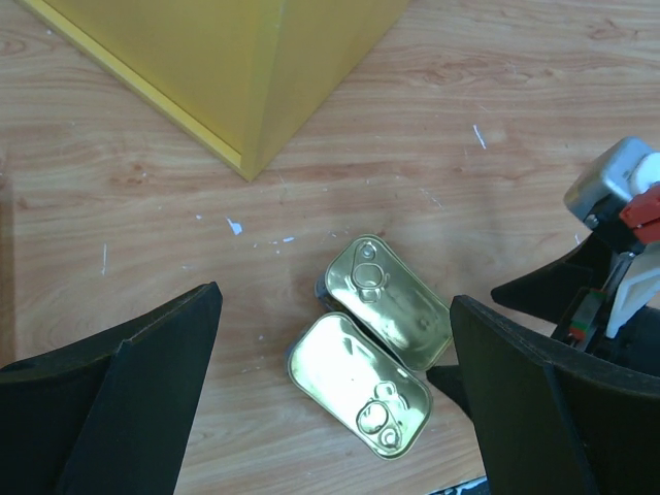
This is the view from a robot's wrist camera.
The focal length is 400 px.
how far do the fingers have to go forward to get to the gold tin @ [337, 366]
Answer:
3 centimeters
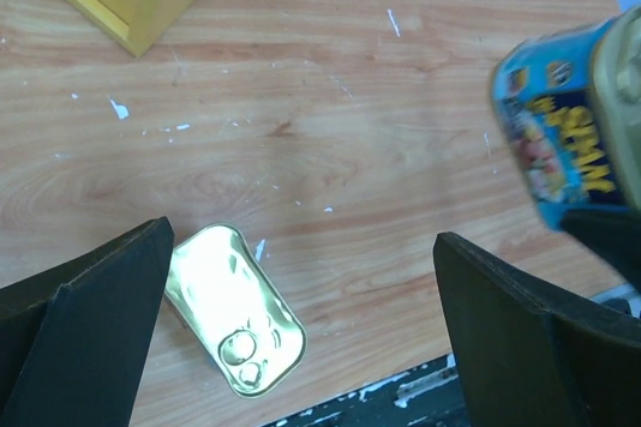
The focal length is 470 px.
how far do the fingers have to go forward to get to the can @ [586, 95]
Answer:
6 centimeters
